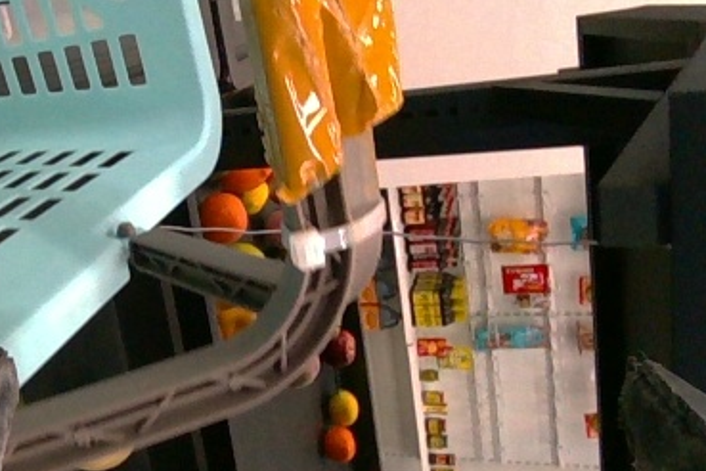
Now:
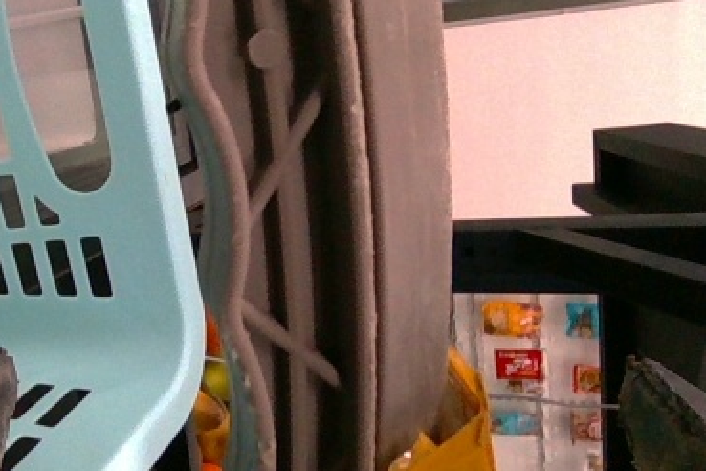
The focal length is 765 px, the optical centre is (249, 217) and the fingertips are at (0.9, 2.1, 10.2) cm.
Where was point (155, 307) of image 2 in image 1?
[181, 88]
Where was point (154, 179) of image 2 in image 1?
out of view
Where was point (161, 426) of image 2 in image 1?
[191, 168]
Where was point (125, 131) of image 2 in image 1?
out of view
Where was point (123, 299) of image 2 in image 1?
[154, 85]
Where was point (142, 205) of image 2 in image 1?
[167, 4]
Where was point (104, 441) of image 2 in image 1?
[149, 171]
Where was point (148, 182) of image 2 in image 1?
out of view
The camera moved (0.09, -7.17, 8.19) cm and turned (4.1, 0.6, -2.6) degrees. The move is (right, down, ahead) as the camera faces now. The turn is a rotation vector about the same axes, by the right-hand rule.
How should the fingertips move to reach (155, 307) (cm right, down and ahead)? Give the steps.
In image 1: (181, 88)
Lens distortion: small
Corrected for the turn = (181, 88) rotated by (-4.1, -0.6, 2.6) degrees = (178, 141)
Disparity in y = 141 − 307 = -166 px
Pixels from centre = 141 − 217 = -76 px
Depth = (focal length × move down − pixels from centre × move ahead) ÷ disparity = (765 × (-7.17) − (-76) × 8.19) ÷ (-166) = (-5485.05 − (-622.44)) ÷ (-166) = -4862.61 ÷ (-166) = 29.3 cm
Right of the camera = (x − centre x) × depth ÷ focal length = (155 − 249) × 29.3 ÷ 765 = -3.6 cm
Down from the camera = (y − centre y) × depth ÷ focal length = (307 − 217) × 29.3 ÷ 765 = 3.4 cm
Offset = (right, down, depth) − fingertips = (-3.6, 3.4, 29.3) − (0.9, 2.1, 10.2) = (-4.5, 1.3, 19.1) cm
Between the fingers? no
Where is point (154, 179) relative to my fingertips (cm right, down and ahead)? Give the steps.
In image 1: out of view, so can't triangulate
Depth ≈ 27.8 cm
Right of the camera = (x − centre x) × depth ÷ focal length = (154 − 249) × 27.8 ÷ 765 = -3.5 cm
Down from the camera = (y − centre y) × depth ÷ focal length = (179 − 217) × 27.8 ÷ 765 = -1.4 cm
Offset = (right, down, depth) − fingertips = (-3.5, -1.4, 27.8) − (0.9, 2.1, 10.2) = (-4.4, -3.5, 17.6) cm
Between the fingers? no
